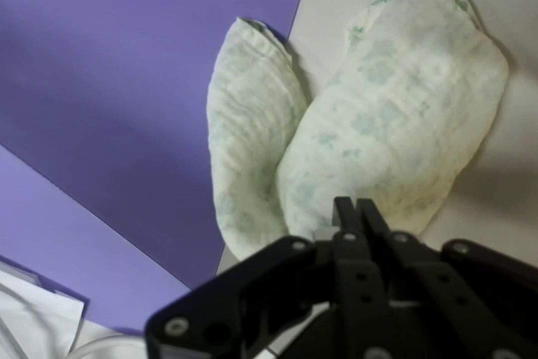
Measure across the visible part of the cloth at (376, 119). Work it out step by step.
True size ≈ 18.1 cm
Edge pixels: (209, 143), (498, 102)
Size in the image = √((498 − 209)² + (143 − 102)²) = 292 px
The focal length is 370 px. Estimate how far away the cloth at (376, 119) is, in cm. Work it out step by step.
Depth = focal length × true size / size in the image = 370 × 18.1 / 292 = 22.9 cm
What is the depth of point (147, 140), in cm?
27.7
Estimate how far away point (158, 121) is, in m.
0.273
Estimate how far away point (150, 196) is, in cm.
28.7
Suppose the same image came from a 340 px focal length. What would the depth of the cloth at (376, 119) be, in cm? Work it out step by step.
Depth = focal length × true size / size in the image = 340 × 18.1 / 292 = 21.1 cm
